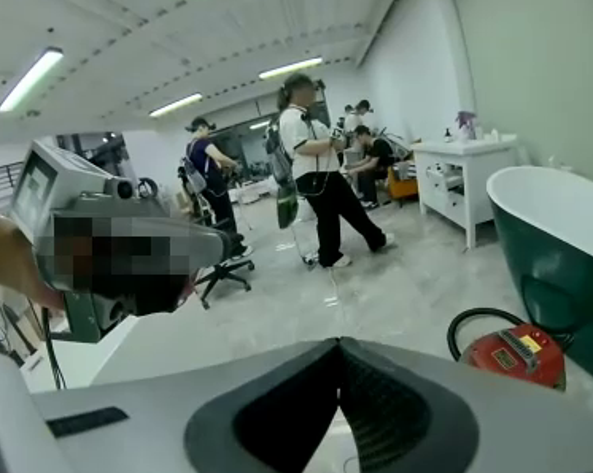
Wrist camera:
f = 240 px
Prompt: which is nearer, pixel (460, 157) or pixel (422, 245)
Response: Pixel (460, 157)

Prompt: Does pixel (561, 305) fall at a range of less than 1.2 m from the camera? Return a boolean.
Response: True

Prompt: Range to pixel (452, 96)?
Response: ~1.79 m

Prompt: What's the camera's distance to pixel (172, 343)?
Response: ~1.07 m

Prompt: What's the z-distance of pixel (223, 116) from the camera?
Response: ~4.70 m

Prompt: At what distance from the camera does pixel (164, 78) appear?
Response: ~3.64 m

